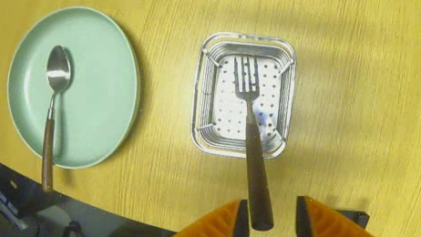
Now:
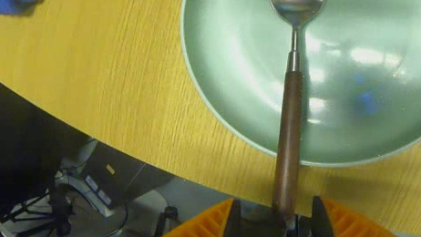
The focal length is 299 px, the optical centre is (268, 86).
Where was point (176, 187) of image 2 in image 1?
[73, 205]
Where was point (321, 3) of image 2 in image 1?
[69, 80]
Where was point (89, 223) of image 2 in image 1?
[8, 234]
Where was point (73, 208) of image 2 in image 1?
out of view
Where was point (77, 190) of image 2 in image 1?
out of view
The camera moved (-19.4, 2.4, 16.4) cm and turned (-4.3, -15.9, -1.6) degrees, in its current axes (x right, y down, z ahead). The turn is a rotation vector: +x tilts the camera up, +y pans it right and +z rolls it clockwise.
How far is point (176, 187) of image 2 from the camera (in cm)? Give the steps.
In image 1: (73, 205)
Lens distortion: too large to triangulate
Depth ≈ 112.8 cm
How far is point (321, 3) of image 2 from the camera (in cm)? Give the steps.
In image 1: (69, 80)
Lens distortion: too large to triangulate
Depth ≈ 20.3 cm
